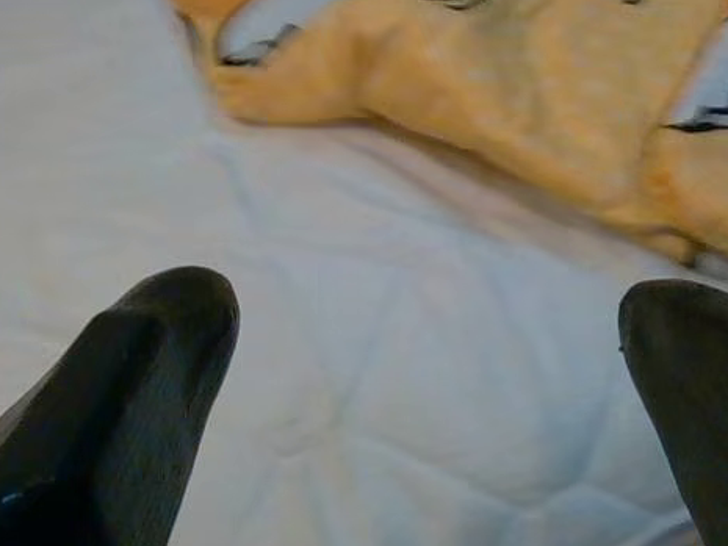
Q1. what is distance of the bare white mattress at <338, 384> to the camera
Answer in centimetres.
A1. 31.1 centimetres

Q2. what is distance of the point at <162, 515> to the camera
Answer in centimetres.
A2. 7.9 centimetres

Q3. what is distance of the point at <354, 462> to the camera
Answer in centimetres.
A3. 29.6 centimetres

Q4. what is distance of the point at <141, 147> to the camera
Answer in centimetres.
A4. 43.2 centimetres

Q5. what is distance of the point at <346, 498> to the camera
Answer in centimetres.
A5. 29.1 centimetres

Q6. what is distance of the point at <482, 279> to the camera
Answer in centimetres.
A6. 33.1 centimetres

